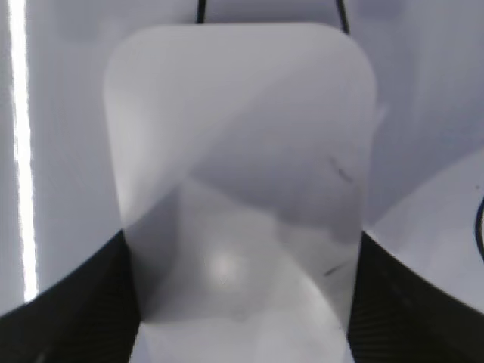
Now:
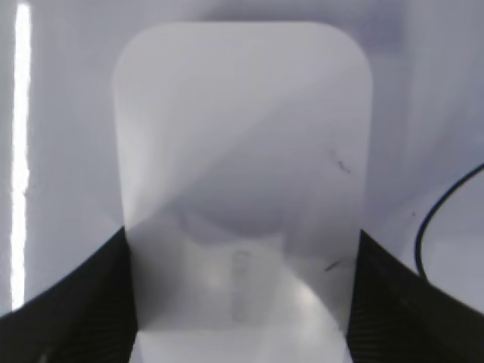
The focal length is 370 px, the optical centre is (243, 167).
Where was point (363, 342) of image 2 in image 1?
on the gripper
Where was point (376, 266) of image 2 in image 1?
on the gripper
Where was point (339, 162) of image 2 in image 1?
moved
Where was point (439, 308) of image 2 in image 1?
on the gripper
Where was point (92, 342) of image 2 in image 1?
on the gripper
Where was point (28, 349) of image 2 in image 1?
on the gripper
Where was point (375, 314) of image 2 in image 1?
on the gripper
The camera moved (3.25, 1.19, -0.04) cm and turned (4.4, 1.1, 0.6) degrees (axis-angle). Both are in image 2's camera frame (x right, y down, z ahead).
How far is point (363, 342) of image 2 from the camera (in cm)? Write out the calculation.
In image 1: it moves with the camera, so can't triangulate
Depth by eye: about 9.4 cm
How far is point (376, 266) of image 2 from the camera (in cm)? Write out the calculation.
In image 1: it moves with the camera, so can't triangulate
Depth by eye: about 8.8 cm
